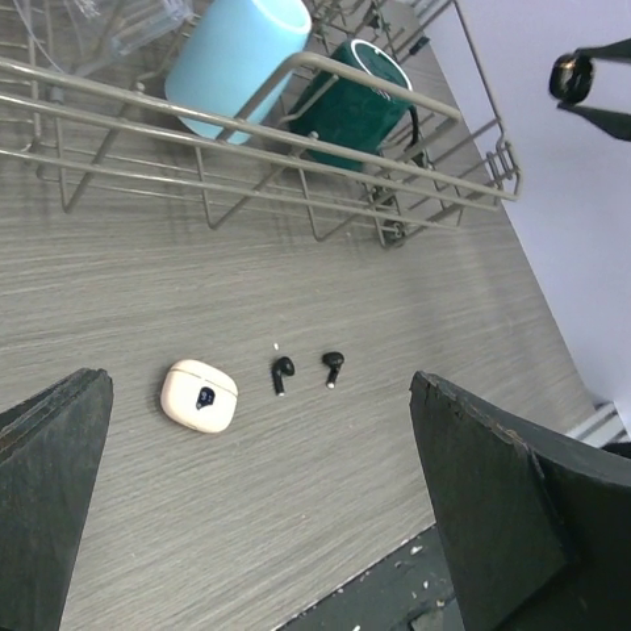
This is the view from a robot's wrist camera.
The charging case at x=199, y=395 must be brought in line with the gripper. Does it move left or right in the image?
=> right
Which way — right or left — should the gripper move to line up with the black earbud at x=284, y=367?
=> right
